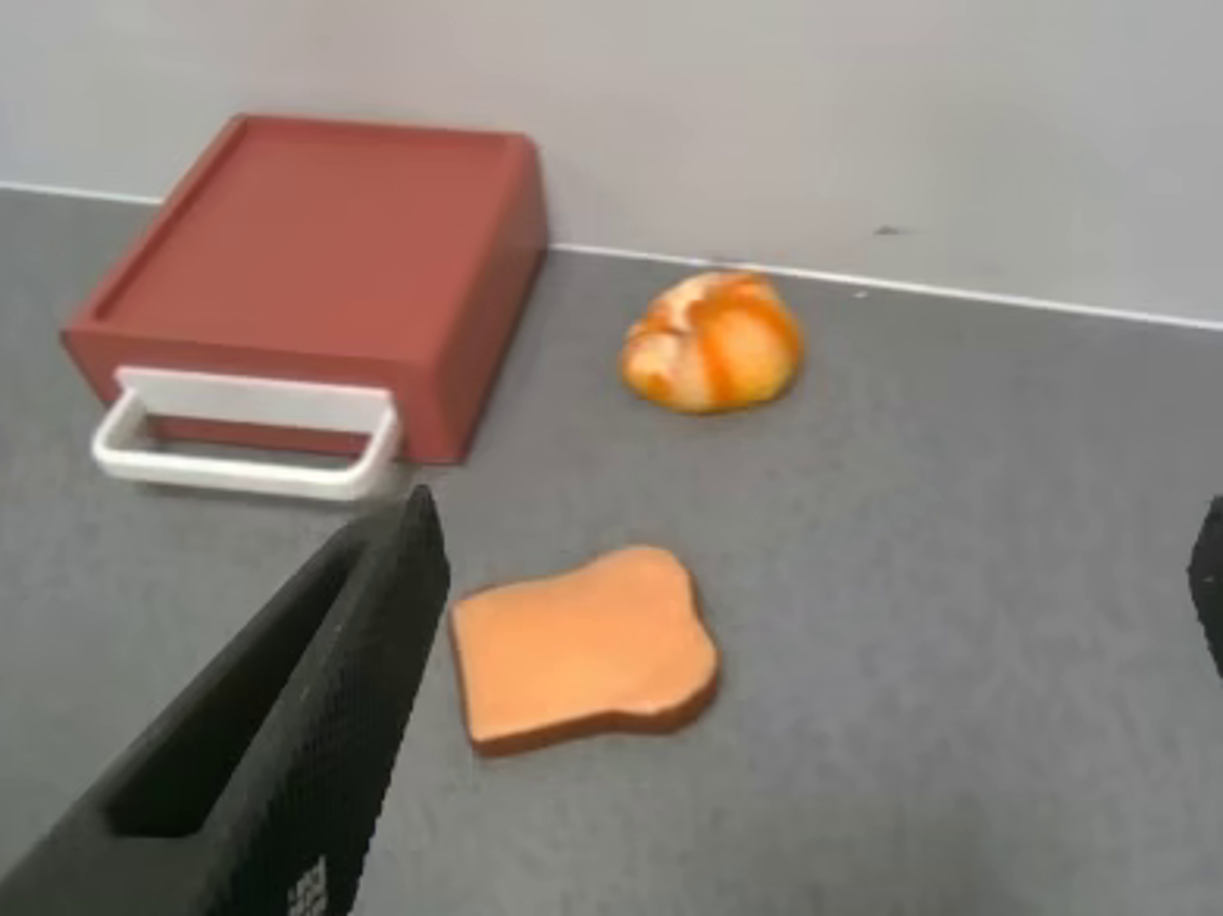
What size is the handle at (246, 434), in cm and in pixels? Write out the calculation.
Real size ≈ 15.5 cm
Edge pixels: (103, 421), (396, 448)
Size in the image = √((396 − 103)² + (448 − 421)²) = 294 px
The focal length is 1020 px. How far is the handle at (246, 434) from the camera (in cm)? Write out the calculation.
Distance = focal length × real size / size in the image = 1020 × 15.5 / 294 = 53.8 cm
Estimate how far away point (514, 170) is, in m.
0.60
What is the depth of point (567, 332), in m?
0.63
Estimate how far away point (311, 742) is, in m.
0.08
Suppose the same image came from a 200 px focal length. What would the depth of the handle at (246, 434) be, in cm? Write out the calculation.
Distance = focal length × real size / size in the image = 200 × 15.5 / 294 = 10.5 cm
